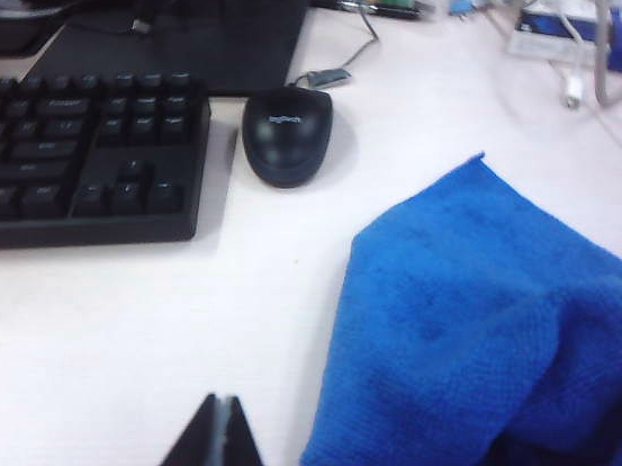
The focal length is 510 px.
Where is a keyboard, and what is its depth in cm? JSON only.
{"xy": [35, 161], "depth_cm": 30.4}
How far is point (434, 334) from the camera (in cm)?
19.8
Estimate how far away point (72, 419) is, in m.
0.216
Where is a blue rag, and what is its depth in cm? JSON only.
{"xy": [476, 348], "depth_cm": 16.4}
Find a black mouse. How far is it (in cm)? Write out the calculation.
Pixel: (288, 119)
Opposite edges: (242, 129), (327, 143)
Apparent size = √((327 − 242)² + (143 − 129)²) = 86 px
Physical size ≈ 5.6 cm
Distance from the camera = focal length × physical size / apparent size = 510 × 5.6 / 86 = 33.2 cm
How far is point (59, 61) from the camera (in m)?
0.458
